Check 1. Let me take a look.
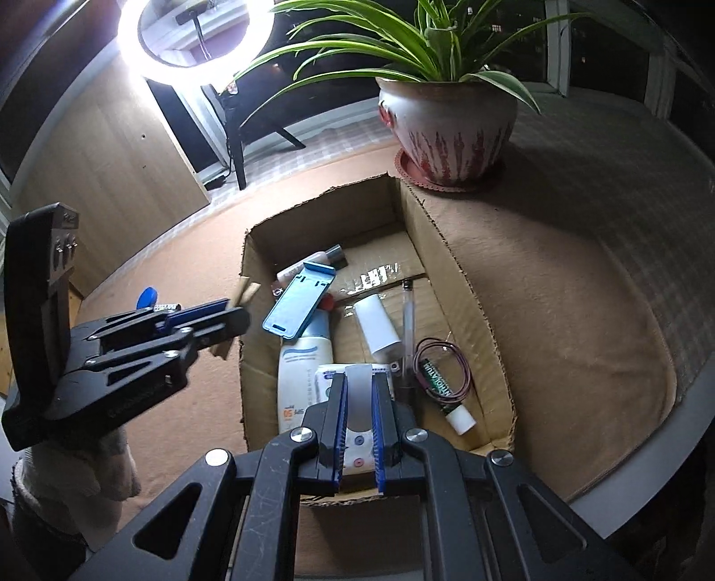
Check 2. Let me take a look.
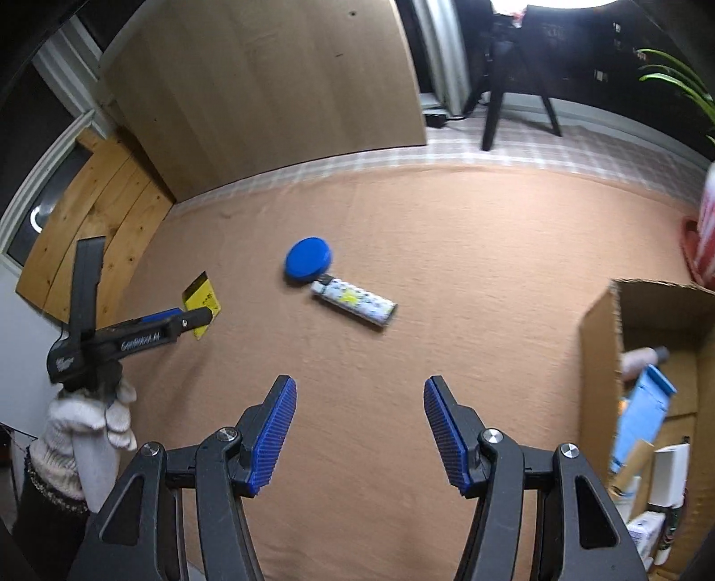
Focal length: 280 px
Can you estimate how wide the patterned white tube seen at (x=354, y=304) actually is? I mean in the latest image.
0.9 in wide.
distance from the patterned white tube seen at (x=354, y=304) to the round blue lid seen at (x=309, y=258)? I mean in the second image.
Around 3.0 in.
